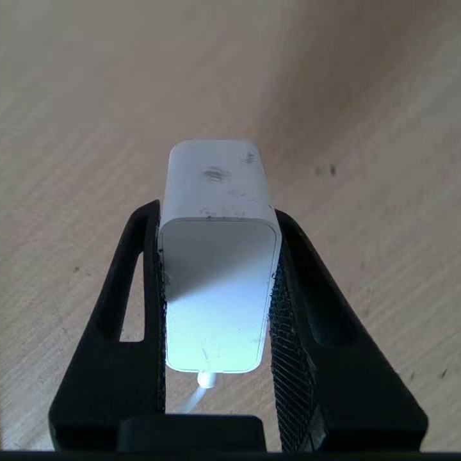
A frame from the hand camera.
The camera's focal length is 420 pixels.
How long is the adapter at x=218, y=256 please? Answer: Around 7 centimeters
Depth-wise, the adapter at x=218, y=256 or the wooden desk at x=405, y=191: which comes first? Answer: The adapter
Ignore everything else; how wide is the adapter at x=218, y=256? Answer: Around 3 centimeters
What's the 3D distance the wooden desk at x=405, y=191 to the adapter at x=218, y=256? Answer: Around 13 centimeters
